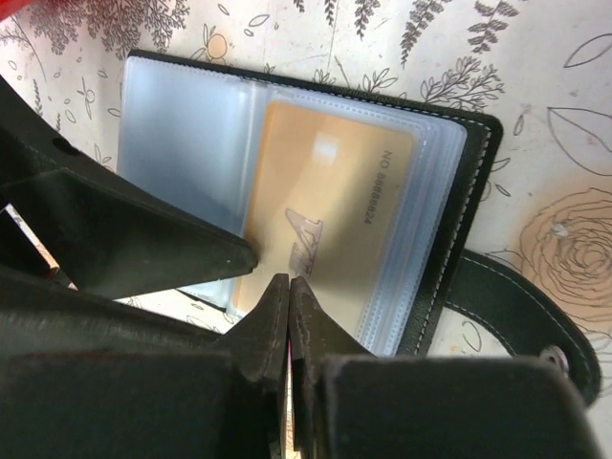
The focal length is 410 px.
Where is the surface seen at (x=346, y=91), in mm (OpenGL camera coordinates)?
(14, 48, -144)

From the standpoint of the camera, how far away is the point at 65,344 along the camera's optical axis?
10.5 centimetres

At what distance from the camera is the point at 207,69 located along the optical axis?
172mm

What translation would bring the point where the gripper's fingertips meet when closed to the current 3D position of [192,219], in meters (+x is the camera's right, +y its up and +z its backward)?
(-0.036, 0.024, -0.002)

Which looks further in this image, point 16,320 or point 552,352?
point 552,352

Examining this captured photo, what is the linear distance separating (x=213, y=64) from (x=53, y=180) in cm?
7.8

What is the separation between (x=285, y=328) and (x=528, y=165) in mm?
87

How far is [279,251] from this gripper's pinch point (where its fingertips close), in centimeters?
1.7

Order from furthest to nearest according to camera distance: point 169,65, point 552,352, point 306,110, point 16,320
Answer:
1. point 169,65
2. point 306,110
3. point 552,352
4. point 16,320

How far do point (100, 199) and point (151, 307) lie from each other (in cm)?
9.1

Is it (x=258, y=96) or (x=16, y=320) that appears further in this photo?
(x=258, y=96)

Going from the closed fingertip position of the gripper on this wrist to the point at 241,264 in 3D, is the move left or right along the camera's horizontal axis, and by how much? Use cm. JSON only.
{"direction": "left", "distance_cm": 1.9}

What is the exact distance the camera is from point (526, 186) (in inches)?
4.95

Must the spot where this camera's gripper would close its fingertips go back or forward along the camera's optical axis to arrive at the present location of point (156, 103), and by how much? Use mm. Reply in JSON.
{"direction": "forward", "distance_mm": 27}

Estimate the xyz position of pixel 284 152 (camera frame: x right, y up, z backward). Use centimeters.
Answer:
(-0.8, 2.8, -15.3)

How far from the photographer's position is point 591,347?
0.124 metres

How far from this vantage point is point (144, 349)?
0.110m

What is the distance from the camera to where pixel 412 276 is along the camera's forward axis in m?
0.141

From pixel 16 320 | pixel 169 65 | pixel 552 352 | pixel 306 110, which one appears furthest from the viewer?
pixel 169 65

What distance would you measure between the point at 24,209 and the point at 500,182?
0.531 ft

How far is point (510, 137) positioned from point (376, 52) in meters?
0.051

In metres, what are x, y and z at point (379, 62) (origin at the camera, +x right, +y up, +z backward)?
(0.024, 0.056, -0.140)

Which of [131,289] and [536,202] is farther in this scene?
[131,289]

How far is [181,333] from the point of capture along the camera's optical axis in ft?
0.372

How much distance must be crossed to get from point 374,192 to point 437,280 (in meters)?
0.036

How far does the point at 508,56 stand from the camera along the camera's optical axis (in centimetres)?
12.2

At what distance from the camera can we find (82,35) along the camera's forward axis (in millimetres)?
205
